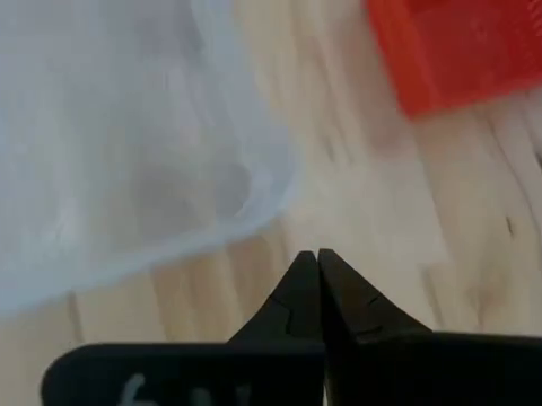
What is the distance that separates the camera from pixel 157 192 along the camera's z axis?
0.717 ft

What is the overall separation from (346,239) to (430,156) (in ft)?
0.26

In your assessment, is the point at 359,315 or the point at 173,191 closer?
the point at 359,315

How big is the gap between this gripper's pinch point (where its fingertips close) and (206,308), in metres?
0.12

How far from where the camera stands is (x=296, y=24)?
0.783 ft

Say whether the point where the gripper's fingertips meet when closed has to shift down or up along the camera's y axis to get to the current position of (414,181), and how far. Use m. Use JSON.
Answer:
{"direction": "up", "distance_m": 0.033}

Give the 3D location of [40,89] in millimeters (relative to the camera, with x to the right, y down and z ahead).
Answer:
(-140, -69, 221)

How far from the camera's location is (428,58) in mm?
237

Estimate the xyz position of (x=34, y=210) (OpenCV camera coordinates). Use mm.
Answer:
(-138, 4, 212)

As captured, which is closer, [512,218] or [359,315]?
[359,315]

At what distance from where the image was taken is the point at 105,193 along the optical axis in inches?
8.52

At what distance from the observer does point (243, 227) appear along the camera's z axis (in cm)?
22.0

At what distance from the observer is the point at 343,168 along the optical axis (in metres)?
0.23

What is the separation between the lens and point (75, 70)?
0.22 m

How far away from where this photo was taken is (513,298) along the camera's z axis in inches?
8.89

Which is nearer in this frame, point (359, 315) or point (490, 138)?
point (359, 315)

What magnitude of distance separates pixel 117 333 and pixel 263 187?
119 millimetres

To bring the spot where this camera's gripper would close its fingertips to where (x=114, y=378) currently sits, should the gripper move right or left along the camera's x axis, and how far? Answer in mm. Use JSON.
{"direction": "left", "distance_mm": 26}

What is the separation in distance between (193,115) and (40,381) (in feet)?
0.67

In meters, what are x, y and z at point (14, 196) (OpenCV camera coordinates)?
(-0.150, -0.004, 0.213)

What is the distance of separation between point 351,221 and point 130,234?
13.3 cm

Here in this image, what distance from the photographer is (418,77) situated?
0.20 metres

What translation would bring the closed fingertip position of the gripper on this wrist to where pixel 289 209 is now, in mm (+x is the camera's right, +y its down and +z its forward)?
(1, -15, 114)

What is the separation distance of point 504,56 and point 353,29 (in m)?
0.10

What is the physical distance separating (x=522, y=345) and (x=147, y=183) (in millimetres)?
210
